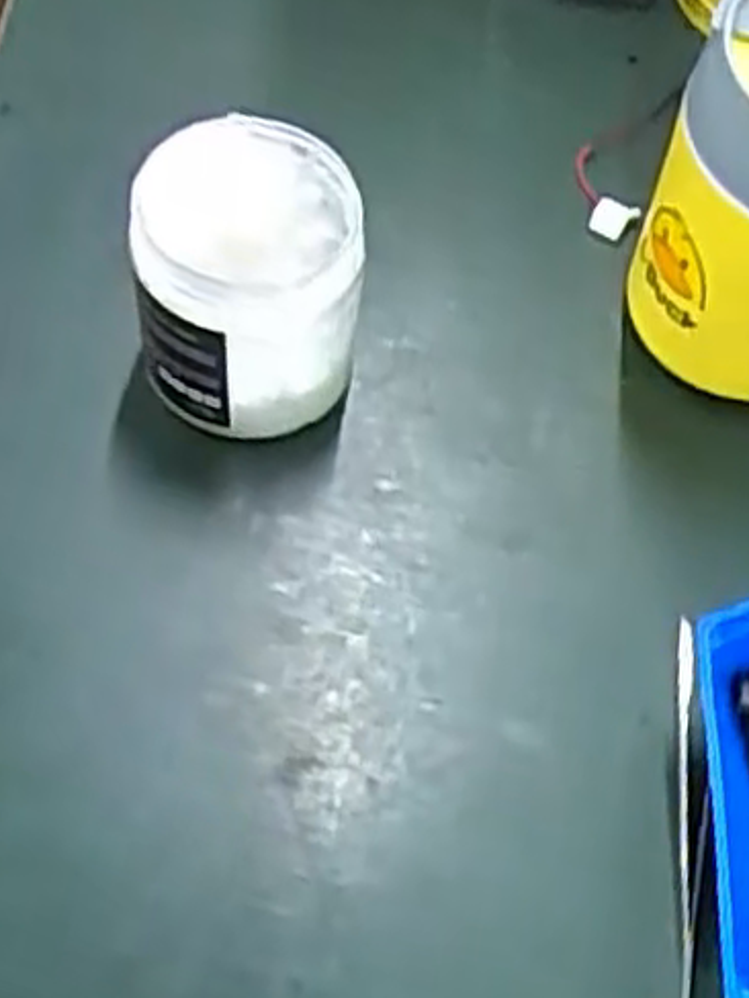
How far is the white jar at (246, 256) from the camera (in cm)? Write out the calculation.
Edges: (246, 114), (246, 440)
True size ≈ 11.0 cm
Apparent size = 440 - 114 = 326 px
Focal length ≈ 1360 px
Distance from the camera = focal length · true size / apparent size = 1360 · 11.0 / 326 = 45.9 cm
